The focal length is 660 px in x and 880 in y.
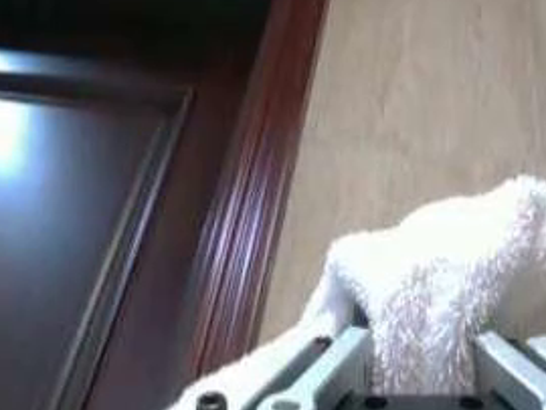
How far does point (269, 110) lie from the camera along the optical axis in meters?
0.722

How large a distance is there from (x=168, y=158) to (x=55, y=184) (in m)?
0.139

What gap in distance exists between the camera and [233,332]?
0.578 meters

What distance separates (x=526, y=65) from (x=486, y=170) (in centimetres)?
14.3

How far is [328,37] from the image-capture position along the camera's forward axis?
0.799m

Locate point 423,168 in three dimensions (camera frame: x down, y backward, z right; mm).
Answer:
(-28, -671, 156)

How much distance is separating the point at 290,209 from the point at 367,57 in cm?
19.8

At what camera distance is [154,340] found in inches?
28.58

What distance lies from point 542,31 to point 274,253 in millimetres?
403

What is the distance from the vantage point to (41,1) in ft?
3.388

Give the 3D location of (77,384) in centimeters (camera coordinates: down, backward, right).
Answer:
(13.3, -71.4, -19.2)

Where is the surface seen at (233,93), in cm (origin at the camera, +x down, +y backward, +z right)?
(-11.5, -91.3, -5.2)

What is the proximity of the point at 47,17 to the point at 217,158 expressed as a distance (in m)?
0.371

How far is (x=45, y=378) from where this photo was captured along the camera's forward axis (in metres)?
0.725

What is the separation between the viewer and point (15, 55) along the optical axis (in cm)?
101.5

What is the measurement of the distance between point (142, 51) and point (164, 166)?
0.632 ft

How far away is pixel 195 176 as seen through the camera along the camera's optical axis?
0.845 meters

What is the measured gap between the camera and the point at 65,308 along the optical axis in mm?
768
